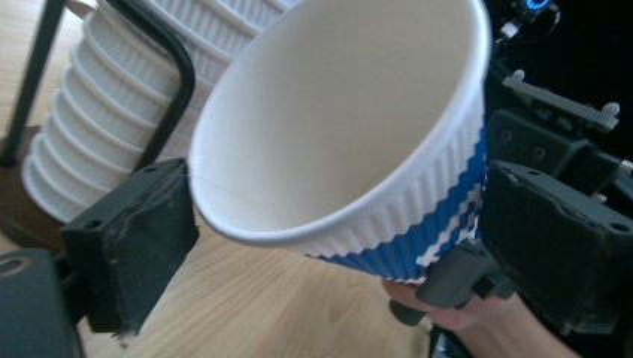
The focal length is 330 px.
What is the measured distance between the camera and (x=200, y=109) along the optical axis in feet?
0.480

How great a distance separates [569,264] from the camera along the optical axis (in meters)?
0.062

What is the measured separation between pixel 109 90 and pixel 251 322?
0.160 meters

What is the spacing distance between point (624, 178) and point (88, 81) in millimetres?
245

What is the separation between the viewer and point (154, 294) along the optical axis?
73 mm

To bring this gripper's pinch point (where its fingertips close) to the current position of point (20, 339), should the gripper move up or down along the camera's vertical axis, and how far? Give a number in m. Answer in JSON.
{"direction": "down", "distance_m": 0.021}

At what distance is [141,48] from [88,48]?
0.092 feet

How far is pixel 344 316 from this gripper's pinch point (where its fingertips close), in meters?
0.208

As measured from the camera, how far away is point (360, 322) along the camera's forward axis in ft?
0.952

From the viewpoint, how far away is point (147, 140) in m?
0.146

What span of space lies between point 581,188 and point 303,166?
0.476ft

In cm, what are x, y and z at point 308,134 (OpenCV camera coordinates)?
(-0.3, -1.4, 10.4)

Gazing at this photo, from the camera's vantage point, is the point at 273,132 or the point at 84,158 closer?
the point at 273,132

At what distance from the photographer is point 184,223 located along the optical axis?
0.083 meters

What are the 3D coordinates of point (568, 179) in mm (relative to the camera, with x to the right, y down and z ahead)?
(127, 0, 162)

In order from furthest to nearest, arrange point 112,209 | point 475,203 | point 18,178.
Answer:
point 18,178 > point 475,203 > point 112,209

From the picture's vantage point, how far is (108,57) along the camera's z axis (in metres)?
0.129

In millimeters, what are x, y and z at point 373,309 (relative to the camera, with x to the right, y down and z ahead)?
(57, 129, 320)

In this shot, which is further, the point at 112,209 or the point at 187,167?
the point at 187,167

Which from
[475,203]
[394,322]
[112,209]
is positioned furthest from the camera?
[394,322]

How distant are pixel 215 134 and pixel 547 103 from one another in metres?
0.160

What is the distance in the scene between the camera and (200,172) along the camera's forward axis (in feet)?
0.287

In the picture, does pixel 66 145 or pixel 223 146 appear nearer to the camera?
pixel 223 146

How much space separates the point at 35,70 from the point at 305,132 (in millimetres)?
133

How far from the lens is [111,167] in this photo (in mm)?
149

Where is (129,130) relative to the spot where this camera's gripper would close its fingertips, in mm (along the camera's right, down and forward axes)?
(-93, -24, 31)

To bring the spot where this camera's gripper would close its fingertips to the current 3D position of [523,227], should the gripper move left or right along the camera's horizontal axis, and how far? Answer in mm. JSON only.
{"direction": "right", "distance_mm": 37}
